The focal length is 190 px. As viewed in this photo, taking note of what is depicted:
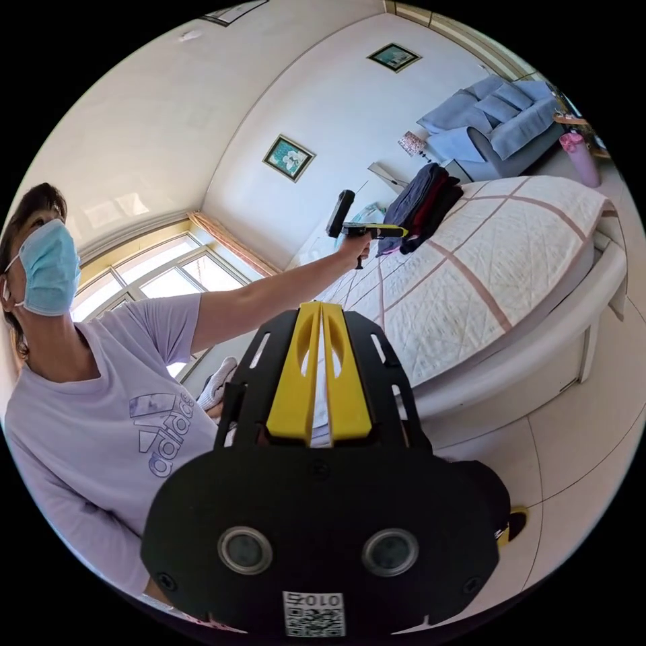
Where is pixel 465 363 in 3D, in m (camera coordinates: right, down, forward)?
(0.205, 0.050, 0.221)

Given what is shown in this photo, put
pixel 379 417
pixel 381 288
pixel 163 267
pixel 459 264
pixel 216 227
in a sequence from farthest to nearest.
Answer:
pixel 216 227
pixel 163 267
pixel 381 288
pixel 459 264
pixel 379 417

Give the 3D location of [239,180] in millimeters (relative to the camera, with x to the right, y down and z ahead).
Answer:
(-1238, -2220, 2142)

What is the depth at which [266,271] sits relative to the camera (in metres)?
2.582

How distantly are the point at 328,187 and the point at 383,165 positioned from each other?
749mm

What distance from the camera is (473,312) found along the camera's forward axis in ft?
0.691

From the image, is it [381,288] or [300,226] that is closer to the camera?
[381,288]

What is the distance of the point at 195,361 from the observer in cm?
161.5

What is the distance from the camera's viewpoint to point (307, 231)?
244.7 centimetres

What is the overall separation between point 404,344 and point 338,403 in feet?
0.865

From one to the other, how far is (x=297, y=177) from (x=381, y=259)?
2.200 meters

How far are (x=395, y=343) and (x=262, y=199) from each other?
2.915 meters

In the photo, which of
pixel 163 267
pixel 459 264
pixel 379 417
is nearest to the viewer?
pixel 379 417

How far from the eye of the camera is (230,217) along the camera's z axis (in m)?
2.545

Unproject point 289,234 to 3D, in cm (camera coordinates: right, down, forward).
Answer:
(-47.1, -137.4, 254.2)

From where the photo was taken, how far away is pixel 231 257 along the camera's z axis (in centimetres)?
269.6

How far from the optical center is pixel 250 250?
8.669ft

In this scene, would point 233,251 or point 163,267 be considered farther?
point 233,251

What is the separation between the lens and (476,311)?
0.682 feet

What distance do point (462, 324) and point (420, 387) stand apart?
11.9 cm

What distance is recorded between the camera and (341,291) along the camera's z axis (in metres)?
0.987

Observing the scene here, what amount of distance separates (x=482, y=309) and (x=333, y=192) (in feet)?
8.238

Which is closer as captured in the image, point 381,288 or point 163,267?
point 381,288
